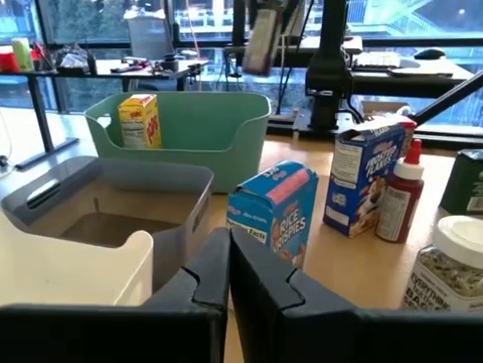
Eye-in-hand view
**Question:** To slip past the yellow box at (138, 109) without contact, should the gripper travel along the left or right part of the frame?
**Answer:** right

**Question:** If the gripper pushed the white-lidded jar sideways away from itself, which way would the white-lidded jar slide, right or left, from the camera's view?
**Answer:** right

